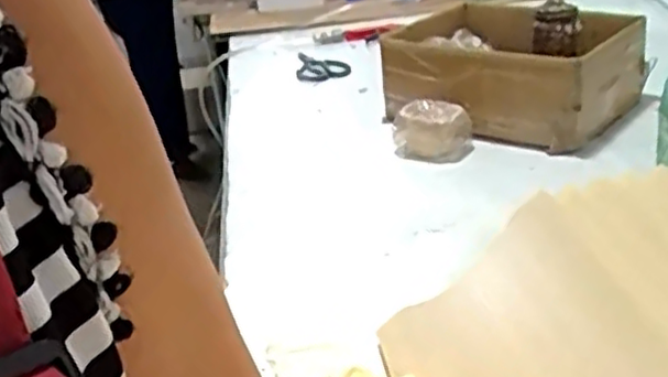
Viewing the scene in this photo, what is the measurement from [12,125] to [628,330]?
0.433 meters

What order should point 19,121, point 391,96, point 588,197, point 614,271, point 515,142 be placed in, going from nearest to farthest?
1. point 19,121
2. point 614,271
3. point 588,197
4. point 515,142
5. point 391,96

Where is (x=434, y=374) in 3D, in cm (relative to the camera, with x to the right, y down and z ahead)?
(7.8, 14.5, 59.5)

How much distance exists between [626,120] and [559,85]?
180mm

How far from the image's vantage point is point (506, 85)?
0.989m

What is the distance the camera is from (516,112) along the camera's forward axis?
1.003m

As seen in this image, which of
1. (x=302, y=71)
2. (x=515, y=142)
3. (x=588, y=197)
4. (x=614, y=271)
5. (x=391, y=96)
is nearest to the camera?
(x=614, y=271)

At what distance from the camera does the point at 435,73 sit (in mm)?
1041

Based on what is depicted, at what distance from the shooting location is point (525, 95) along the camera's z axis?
0.969 m

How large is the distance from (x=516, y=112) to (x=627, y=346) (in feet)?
1.814

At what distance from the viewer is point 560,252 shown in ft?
1.983

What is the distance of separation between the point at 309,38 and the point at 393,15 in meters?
0.301

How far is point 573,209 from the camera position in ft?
2.023

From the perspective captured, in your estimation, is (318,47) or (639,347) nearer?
(639,347)

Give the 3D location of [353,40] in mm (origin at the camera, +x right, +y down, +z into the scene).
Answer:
(41, -305, 1567)

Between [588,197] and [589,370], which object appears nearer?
[589,370]

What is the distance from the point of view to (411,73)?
106.9 cm

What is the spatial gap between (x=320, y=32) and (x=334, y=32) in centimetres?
2.9

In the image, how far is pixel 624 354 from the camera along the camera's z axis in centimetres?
48.9

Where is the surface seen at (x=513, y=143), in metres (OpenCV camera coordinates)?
(0.241, -0.060, 1.012)

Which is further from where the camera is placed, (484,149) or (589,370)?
(484,149)

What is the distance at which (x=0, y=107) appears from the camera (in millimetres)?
184

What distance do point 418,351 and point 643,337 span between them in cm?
19.8
